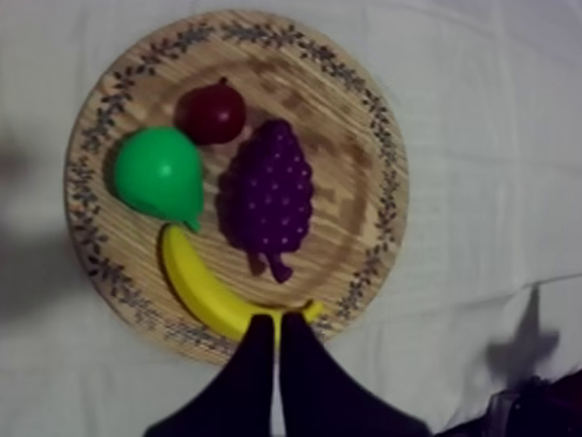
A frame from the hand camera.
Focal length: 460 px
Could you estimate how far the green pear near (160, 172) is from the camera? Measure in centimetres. It's about 32.1cm away.
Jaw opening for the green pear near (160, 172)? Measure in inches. About 2.7in across.
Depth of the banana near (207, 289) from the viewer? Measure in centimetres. It's 35.4cm away.
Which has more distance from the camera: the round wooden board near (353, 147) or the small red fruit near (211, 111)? I think the round wooden board.
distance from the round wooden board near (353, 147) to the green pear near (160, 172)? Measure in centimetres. About 20.5cm.
